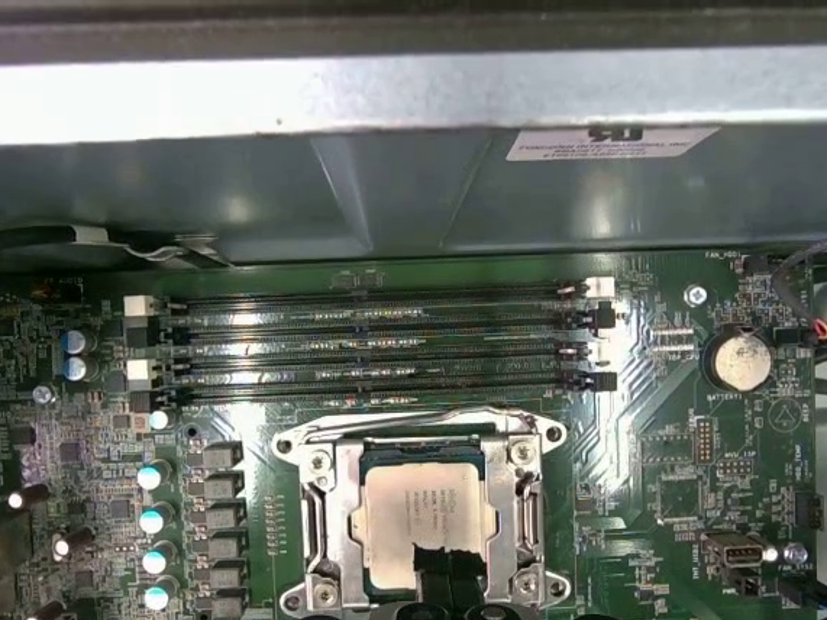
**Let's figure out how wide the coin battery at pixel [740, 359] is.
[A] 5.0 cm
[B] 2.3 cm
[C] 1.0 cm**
B

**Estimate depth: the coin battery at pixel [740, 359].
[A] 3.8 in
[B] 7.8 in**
B

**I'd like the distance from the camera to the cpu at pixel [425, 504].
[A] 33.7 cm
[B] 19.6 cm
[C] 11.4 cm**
B

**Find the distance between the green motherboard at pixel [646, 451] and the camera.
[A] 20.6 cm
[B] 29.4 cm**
A

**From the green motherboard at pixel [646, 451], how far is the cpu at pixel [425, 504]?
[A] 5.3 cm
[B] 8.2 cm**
B

